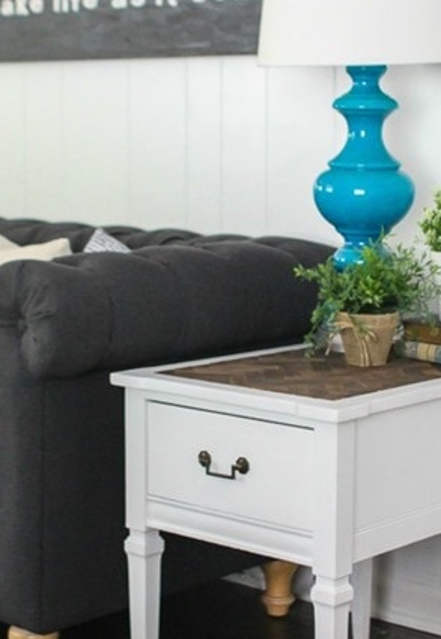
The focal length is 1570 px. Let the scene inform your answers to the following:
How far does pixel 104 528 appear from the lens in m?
2.59

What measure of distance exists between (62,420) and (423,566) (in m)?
0.85

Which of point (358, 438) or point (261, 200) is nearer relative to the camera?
point (358, 438)

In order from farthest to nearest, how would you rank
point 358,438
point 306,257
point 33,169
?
point 33,169 → point 306,257 → point 358,438

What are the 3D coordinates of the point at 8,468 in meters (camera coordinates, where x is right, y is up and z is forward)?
(-0.34, -0.24, 2.51)

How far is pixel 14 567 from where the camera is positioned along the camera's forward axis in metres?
2.52

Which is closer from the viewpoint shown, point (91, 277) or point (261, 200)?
point (91, 277)

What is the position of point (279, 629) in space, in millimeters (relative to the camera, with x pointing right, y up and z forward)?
(111, -585, 2985)

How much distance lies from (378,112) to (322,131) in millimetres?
373

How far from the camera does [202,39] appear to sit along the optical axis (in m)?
3.27

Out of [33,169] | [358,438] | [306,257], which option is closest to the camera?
[358,438]

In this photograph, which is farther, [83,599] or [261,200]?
[261,200]

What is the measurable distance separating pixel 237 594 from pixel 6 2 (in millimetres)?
1509

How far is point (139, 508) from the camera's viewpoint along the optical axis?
96.8 inches

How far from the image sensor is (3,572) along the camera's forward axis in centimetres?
253

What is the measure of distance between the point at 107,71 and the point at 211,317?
41.7 inches

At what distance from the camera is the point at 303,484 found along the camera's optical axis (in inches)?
87.3

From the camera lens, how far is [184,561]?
2.74 meters

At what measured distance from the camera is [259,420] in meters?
2.27

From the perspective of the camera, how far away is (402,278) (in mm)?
2506

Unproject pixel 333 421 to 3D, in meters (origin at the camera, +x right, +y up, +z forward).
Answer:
(0.15, -0.14, 2.16)

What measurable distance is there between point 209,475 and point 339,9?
2.53 ft

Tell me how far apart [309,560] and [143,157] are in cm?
143
